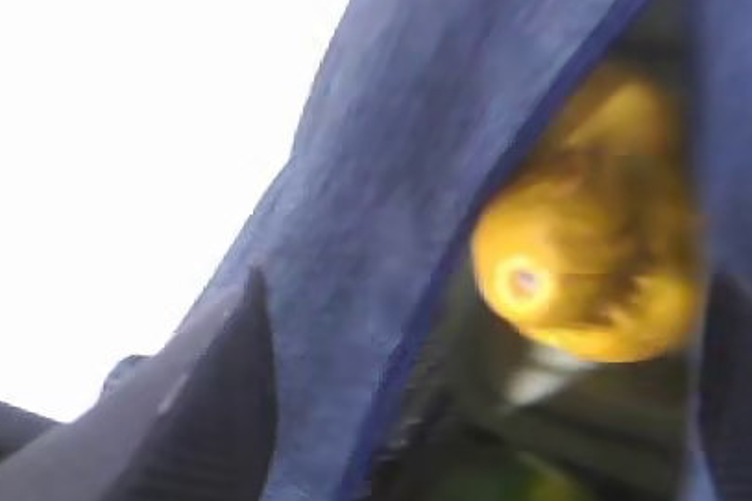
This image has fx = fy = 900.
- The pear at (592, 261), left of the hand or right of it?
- Right.
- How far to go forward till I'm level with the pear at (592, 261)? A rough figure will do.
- 5 centimeters.
